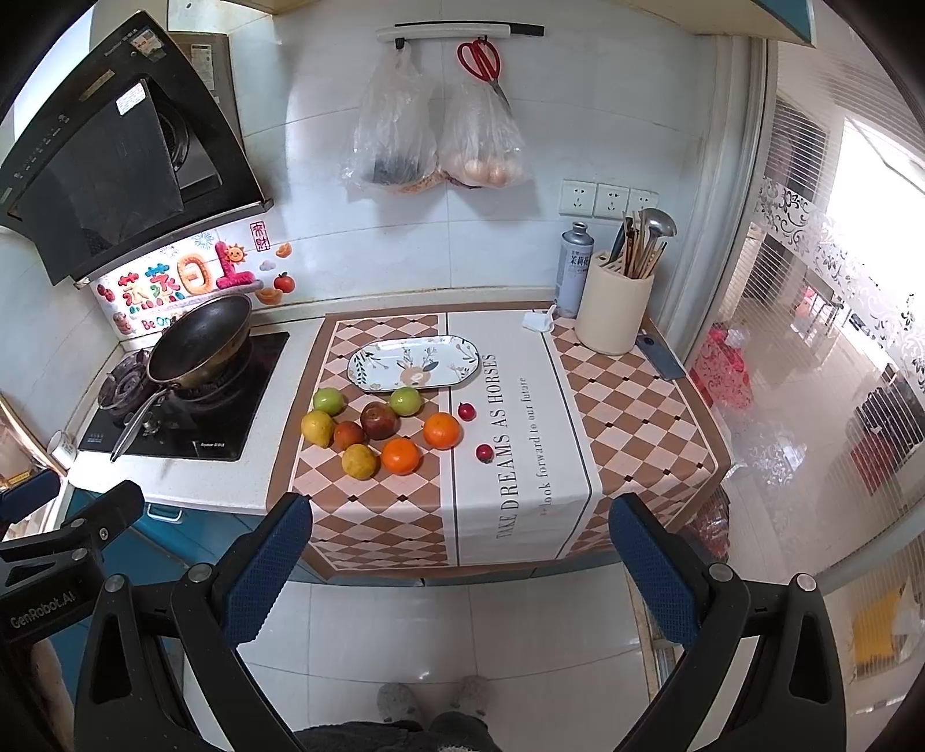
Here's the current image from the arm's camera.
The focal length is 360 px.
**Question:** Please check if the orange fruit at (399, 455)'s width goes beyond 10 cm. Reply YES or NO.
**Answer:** NO

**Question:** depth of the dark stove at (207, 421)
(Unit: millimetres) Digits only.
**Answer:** 672

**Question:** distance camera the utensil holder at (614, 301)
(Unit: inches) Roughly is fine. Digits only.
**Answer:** 27

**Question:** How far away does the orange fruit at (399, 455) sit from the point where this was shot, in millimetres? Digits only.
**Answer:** 575

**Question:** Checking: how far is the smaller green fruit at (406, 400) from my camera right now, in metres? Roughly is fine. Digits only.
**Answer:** 0.65

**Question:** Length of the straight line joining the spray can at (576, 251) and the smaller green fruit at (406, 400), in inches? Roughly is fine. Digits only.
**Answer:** 21

